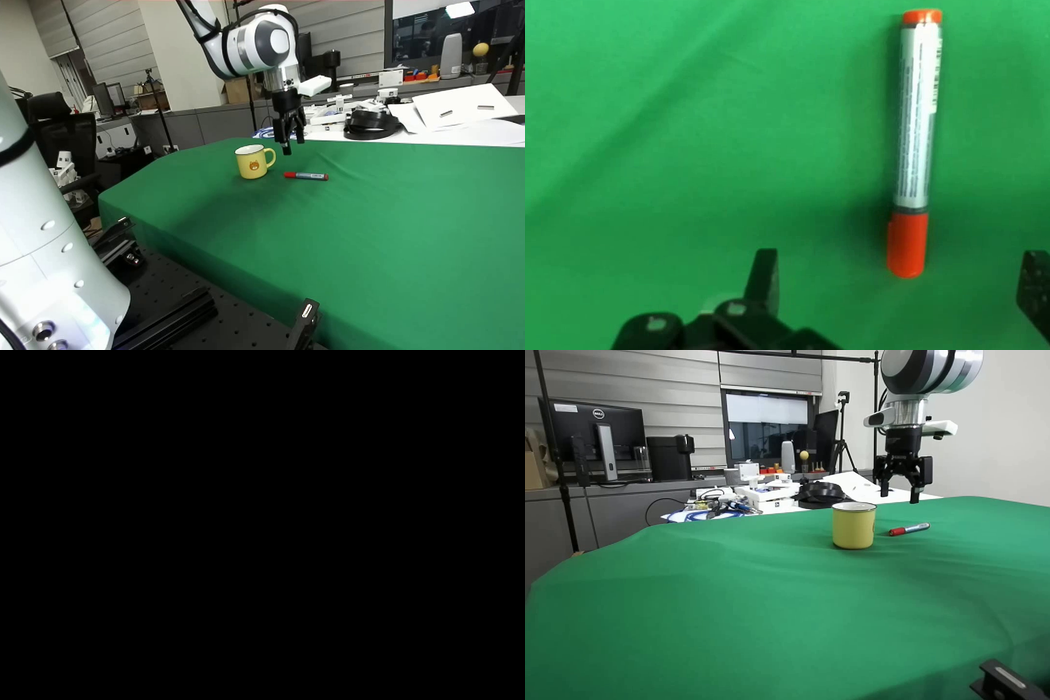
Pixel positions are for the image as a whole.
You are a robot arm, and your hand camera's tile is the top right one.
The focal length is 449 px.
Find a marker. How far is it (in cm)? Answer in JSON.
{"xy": [915, 119], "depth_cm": 20.5}
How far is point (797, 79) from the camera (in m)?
0.215
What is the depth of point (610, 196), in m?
0.237
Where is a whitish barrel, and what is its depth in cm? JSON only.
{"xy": [918, 82], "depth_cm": 20.0}
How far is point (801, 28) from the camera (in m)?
0.208
